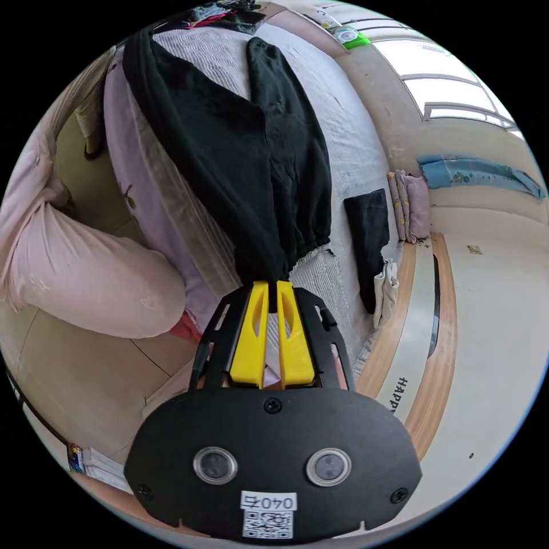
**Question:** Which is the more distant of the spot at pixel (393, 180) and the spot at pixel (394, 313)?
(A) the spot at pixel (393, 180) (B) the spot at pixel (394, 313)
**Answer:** A

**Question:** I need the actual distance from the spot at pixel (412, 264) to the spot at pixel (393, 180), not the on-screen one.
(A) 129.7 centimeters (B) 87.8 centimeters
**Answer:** B

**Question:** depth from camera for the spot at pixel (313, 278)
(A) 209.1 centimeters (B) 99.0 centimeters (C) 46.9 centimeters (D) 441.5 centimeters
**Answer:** C

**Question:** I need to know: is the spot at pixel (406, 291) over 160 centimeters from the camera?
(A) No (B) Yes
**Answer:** A

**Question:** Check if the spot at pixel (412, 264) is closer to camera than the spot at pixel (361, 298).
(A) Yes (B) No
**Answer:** B

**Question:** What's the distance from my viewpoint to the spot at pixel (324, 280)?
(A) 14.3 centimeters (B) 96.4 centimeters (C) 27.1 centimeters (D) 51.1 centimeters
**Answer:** D

